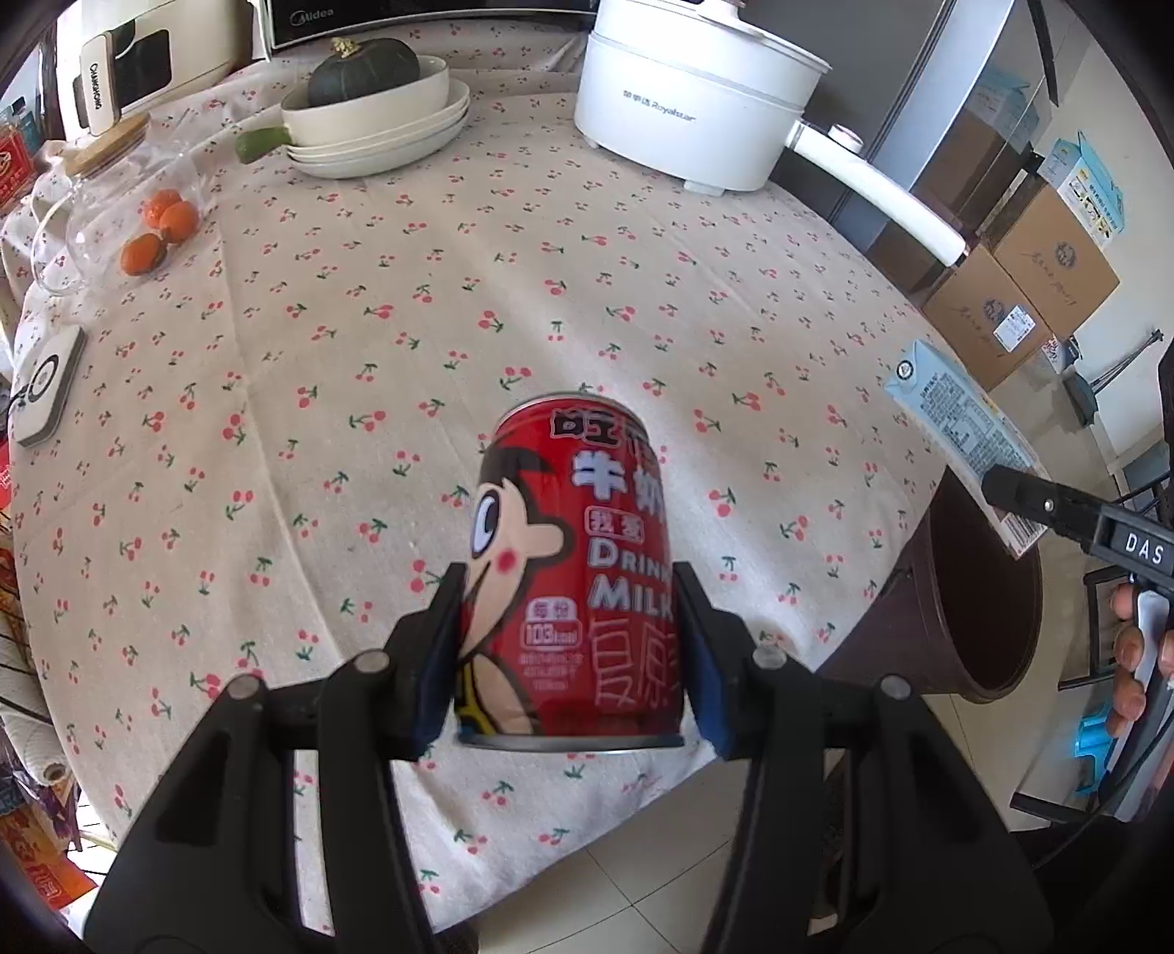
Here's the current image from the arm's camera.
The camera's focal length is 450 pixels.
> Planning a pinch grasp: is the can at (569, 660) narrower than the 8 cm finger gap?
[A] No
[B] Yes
[B]
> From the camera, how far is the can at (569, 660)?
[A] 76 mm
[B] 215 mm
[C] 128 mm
[A]
